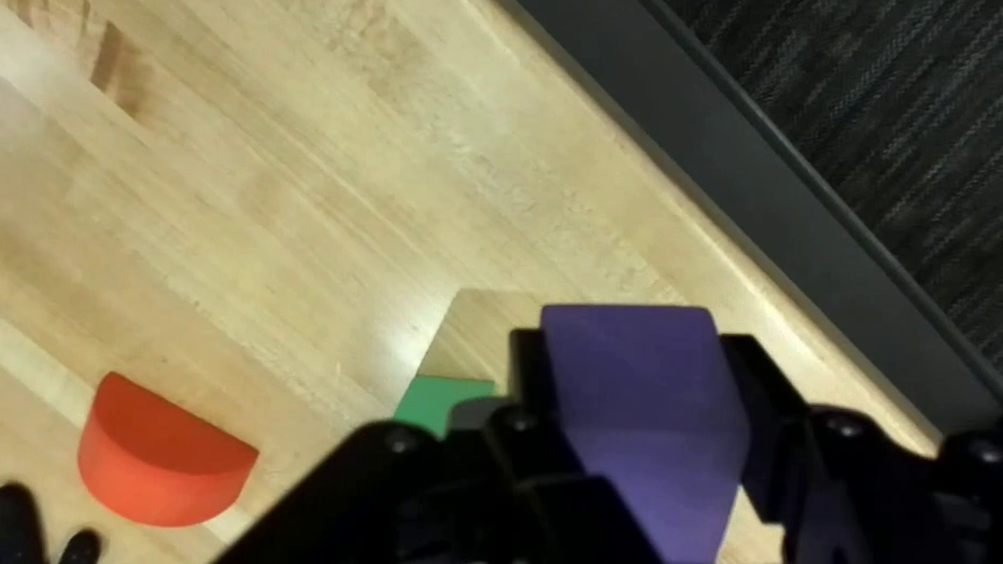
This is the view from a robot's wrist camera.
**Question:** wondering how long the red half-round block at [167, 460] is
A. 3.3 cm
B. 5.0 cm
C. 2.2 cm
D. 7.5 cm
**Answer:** D

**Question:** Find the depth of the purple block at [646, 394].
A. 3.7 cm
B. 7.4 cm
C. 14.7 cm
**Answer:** C

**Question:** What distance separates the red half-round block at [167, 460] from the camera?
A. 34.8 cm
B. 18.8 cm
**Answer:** A

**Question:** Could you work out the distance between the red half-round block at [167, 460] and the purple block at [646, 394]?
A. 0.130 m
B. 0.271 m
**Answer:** B

